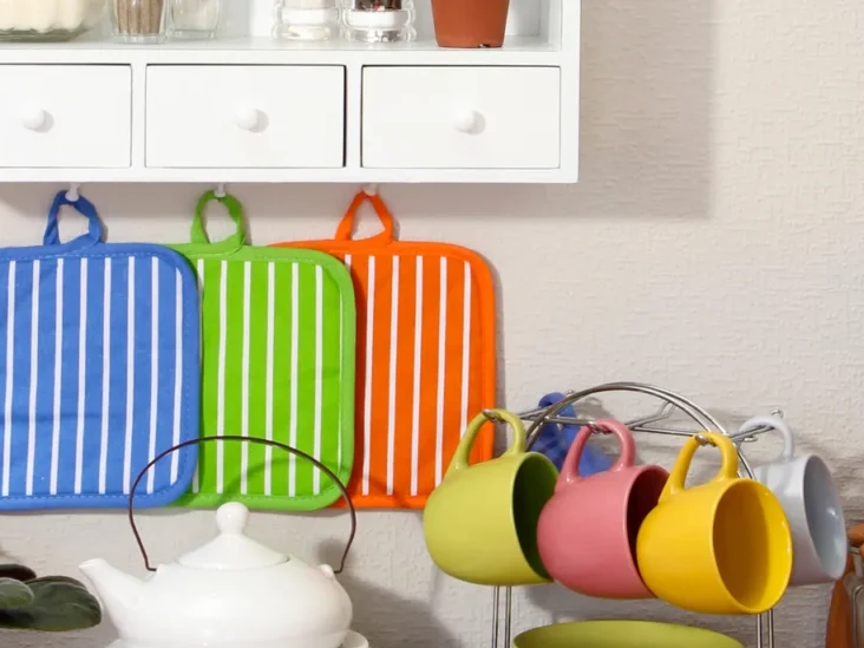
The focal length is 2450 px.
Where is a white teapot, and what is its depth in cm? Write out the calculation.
Location: (227, 608)
Edges: (99, 599), (351, 612)
Apparent span = sqrt((351 - 99)^2 + (612 - 599)^2) = 252 px
Real span: about 17.0 cm
Depth = focal length * real span / apparent span = 2450 * 17.0 / 252 = 165.3 cm
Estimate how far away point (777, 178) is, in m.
1.832
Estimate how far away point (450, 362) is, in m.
1.827
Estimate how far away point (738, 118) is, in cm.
182.7
